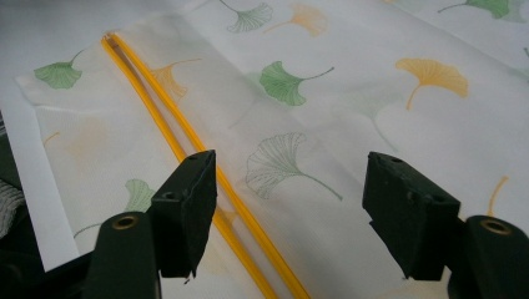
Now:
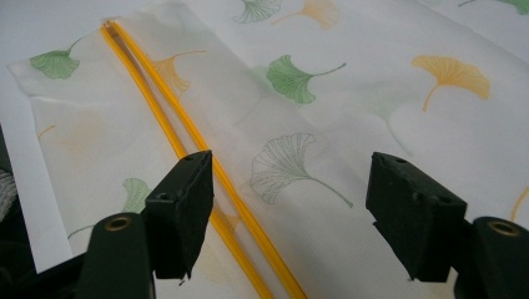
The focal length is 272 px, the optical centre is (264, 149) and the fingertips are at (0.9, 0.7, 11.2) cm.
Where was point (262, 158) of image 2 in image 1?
[257, 157]
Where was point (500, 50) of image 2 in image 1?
[477, 52]
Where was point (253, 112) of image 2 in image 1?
[248, 115]
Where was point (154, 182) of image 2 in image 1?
[155, 183]
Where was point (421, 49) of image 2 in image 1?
[403, 52]
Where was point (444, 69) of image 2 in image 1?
[426, 70]
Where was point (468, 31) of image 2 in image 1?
[447, 35]
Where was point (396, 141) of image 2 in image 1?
[382, 138]
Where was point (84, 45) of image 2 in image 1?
[86, 56]
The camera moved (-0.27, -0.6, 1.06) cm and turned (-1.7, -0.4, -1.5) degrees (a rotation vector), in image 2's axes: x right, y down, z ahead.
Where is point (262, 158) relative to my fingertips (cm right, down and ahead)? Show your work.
Match in image 1: (257, 157)
Lens distortion: small
Without the rotation = (257, 157) rotated by (1.7, 0.4, 1.5) degrees = (259, 149)
Disparity in y = 149 - 158 = -9 px, too small to triangulate
Depth ≈ 17.3 cm
Right of the camera = (x - centre x) × depth / focal length = (262 - 264) × 17.3 / 272 = -0.1 cm
Down from the camera = (y - centre y) × depth / focal length = (158 - 149) × 17.3 / 272 = 0.6 cm
From the fingertips = (right, down, depth) - fingertips = (-0.1, 0.6, 17.3) - (0.9, 0.7, 11.2) = (-1.0, -0.1, 6.1) cm
Between the fingers? no
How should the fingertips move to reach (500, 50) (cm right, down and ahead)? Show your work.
Match in image 1: (477, 52)
Lens distortion: small
Without the rotation = (477, 52) rotated by (1.7, 0.4, 1.5) degrees = (485, 48)
Disparity in x = 485 - 500 = -15 px
Pixels from centre = 485 - 264 = 221 px
Depth = (focal length × move right - pixels from centre × move ahead) / disparity = (272 × (-0.27) - 221 × 1.06) / (-15) = (-73.44 - 234.26) / (-15) = -307.7 / (-15) = 20.5 cm
Right of the camera ≈ 18.0 cm
Down from the camera ≈ -7.5 cm
From the fingertips = (right, down, depth) - fingertips = (18.0, -7.5, 20.5) - (0.9, 0.7, 11.2) = (17.1, -8.2, 9.3) cm
Between the fingers? no
